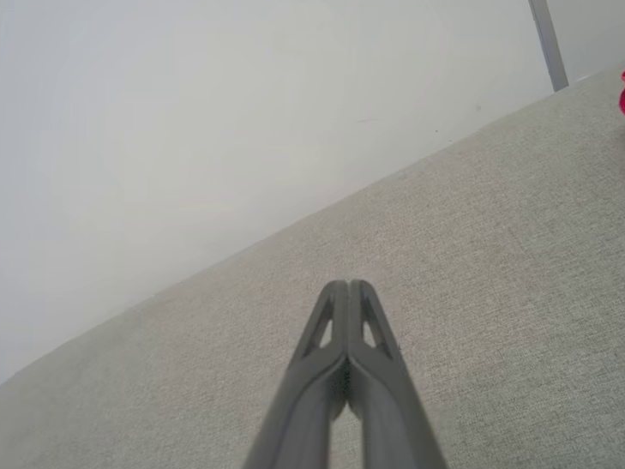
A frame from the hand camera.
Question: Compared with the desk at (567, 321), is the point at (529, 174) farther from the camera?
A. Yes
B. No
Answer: A.

